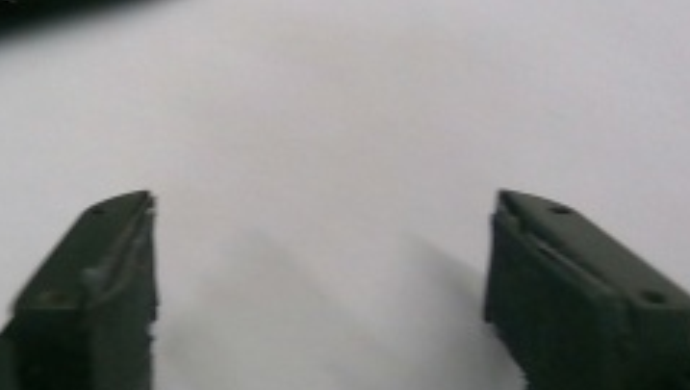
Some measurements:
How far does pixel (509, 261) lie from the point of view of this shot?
Approximately 9.0 centimeters.
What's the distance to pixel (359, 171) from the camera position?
The camera is 13.1 centimeters from pixel (359, 171).
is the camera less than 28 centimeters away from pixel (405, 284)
yes
